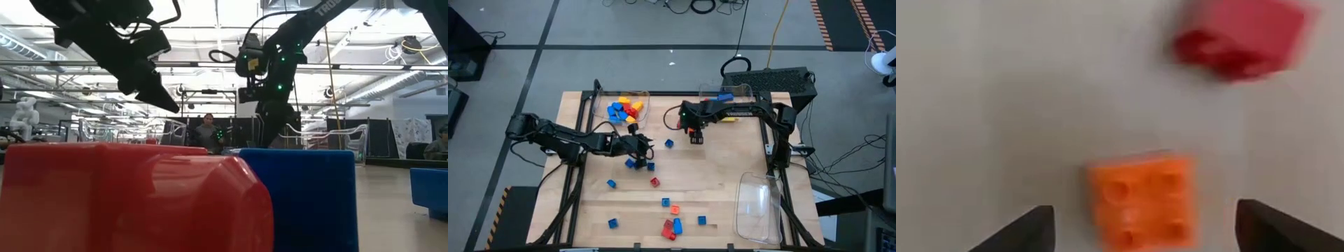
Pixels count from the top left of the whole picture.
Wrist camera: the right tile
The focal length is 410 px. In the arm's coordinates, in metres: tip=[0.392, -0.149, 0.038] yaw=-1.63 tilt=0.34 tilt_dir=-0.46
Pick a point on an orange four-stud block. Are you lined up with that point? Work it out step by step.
Orange four-stud block: at (1139, 203)
Going straight down, the gripper lands at: (1128, 206)
Gap right in the image ~ 0.004 m
Gap up in the image ~ 0.001 m
Image right, in the arm's axes = (cos(yaw), sin(yaw)) = (cos(-1.63), sin(-1.63)) = (-0.059, -0.998)
Image up, in the arm's axes = (-sin(yaw), cos(yaw)) = (0.998, -0.059)
Move = gap right * image right + gap up * image up = 0.004 * (-0.059, -0.998) + 0.001 * (0.998, -0.059) = (0.001, -0.004) m
Target = tip + move = (0.392, -0.149) + (0.001, -0.004) = (0.393, -0.153) m
Length of the move = sqrt(0.001**2 + (-0.004)**2) = 0.004 m
Lined up (within 0.02 m)? 0.004 < 0.02, so yes
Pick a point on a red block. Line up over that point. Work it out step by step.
Red block: at (1242, 25)
Going straight down, the gripper lands at: (1128, 206)
Gap right in the image ~ 0.031 m
Gap up in the image ~ 0.054 m
Image right, in the arm's axes = (cos(yaw), sin(yaw)) = (cos(-1.63), sin(-1.63)) = (-0.059, -0.998)
Image up, in the arm's axes = (-sin(yaw), cos(yaw)) = (0.998, -0.059)
Move = gap right * image right + gap up * image up = 0.031 * (-0.059, -0.998) + 0.054 * (0.998, -0.059) = (0.052, -0.034) m
Target = tip + move = (0.392, -0.149) + (0.052, -0.034) = (0.444, -0.183) m
Length of the move = sqrt(0.052**2 + (-0.034)**2) = 0.062 m
Lined up to begin with (within 0.02 m)? 0.062 >= 0.02, so no
